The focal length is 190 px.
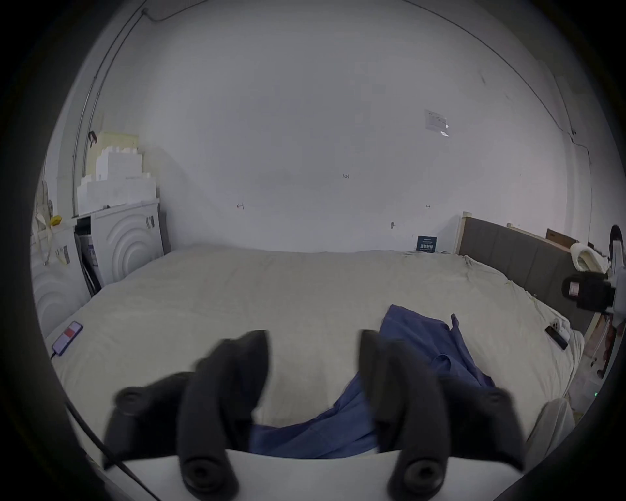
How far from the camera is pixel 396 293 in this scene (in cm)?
65.4

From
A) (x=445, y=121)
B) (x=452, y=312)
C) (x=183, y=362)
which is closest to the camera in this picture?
(x=183, y=362)

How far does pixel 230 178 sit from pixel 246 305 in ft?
2.800

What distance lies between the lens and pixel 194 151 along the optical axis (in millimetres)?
954

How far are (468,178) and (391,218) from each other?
2.565 feet

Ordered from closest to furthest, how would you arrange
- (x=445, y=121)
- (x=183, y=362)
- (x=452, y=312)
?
(x=183, y=362), (x=452, y=312), (x=445, y=121)

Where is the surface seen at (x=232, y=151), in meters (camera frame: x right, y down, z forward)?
(-0.506, -0.621, 0.976)

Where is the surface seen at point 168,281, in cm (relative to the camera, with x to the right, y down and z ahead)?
(-59.5, 12.6, 60.3)

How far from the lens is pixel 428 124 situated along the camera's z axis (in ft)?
3.034

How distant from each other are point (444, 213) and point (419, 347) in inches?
44.82

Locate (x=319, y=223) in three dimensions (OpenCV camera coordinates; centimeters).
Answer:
(3.9, -17.2, 113.3)

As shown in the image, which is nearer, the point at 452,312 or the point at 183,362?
the point at 183,362

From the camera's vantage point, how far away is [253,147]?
3.203ft

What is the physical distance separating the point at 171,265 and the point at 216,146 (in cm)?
77.7

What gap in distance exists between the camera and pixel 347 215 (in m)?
1.124

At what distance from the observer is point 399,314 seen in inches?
20.28

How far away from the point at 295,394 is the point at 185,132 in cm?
151.6

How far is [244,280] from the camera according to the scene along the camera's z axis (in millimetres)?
703

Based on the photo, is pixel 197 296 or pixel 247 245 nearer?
pixel 197 296

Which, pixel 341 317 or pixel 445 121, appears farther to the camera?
pixel 445 121

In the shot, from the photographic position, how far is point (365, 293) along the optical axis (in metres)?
0.657

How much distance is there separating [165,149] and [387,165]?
1.559 meters

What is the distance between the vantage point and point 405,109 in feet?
2.943
